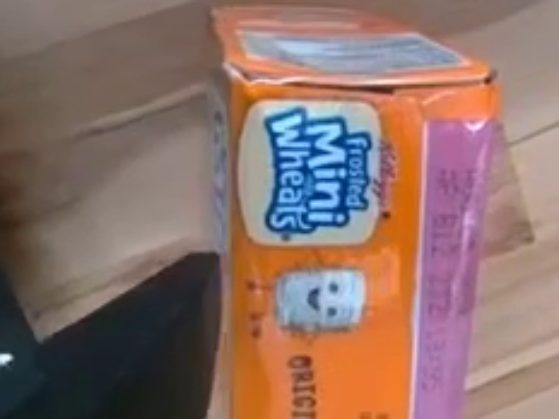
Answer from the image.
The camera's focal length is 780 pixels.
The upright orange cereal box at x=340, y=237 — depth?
11.9 cm
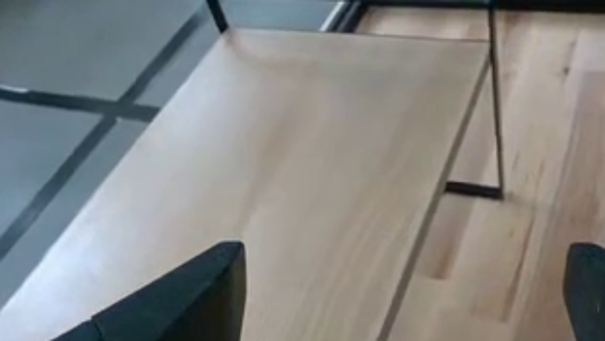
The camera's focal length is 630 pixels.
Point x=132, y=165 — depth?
38.9 cm
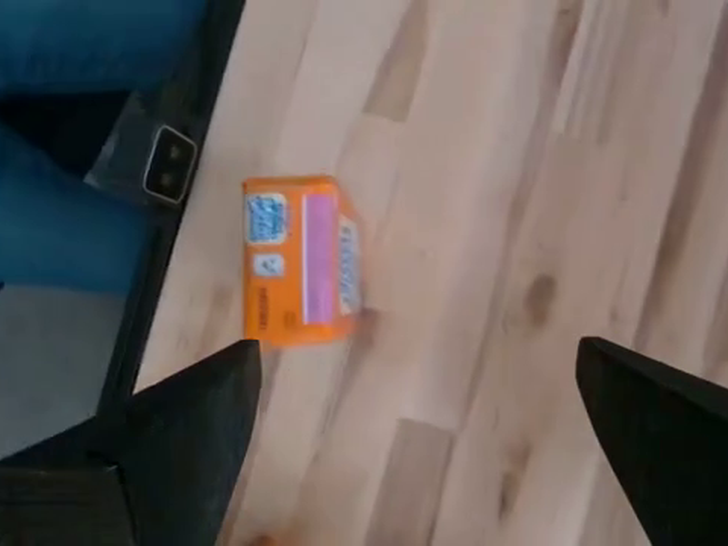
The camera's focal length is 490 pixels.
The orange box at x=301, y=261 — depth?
20.8 cm
